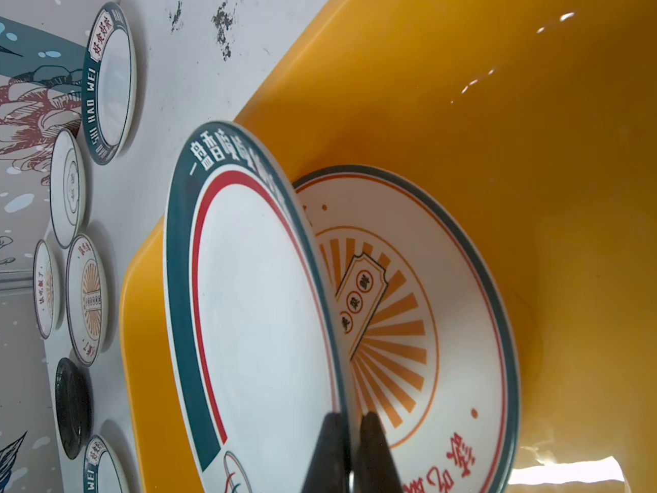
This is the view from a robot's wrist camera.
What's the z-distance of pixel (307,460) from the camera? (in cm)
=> 12.4
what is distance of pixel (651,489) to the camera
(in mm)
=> 116
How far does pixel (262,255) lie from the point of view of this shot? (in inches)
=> 5.3
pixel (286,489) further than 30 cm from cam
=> No
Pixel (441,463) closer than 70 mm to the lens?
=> No
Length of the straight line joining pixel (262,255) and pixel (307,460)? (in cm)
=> 7.0
